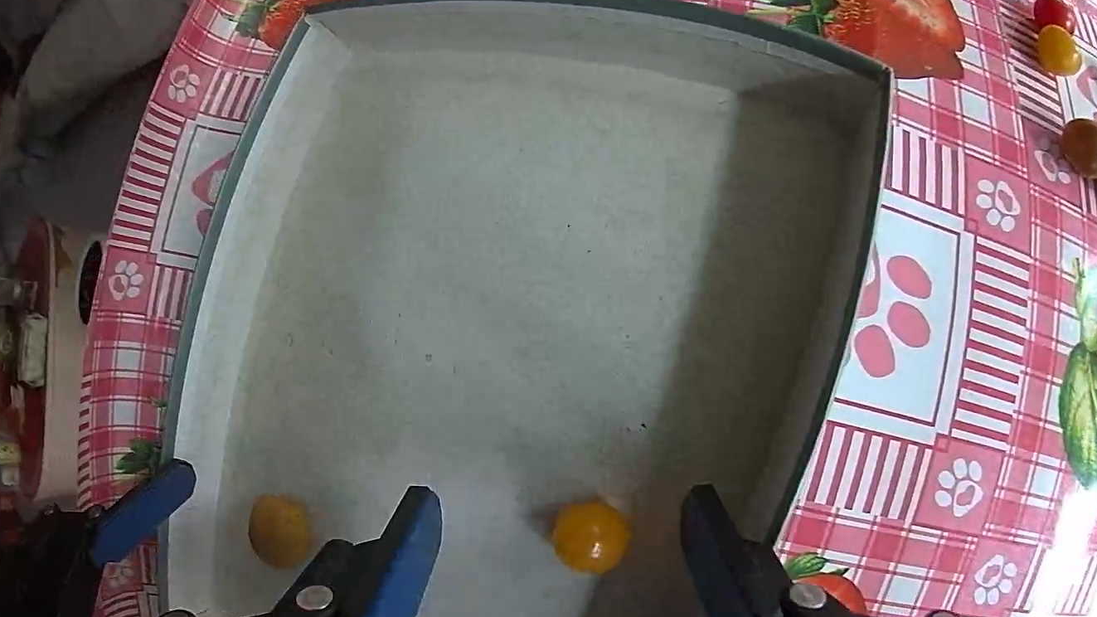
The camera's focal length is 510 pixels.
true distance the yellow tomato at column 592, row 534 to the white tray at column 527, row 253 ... 86 millimetres
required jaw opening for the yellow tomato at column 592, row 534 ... 20 millimetres
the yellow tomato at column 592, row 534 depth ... 132 millimetres
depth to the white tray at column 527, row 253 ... 156 millimetres
